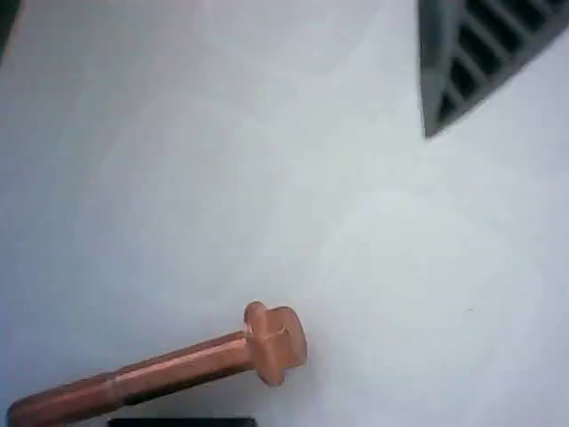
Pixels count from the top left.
Measured from the camera, the point at column 567, row 107 is 215 millimetres away.
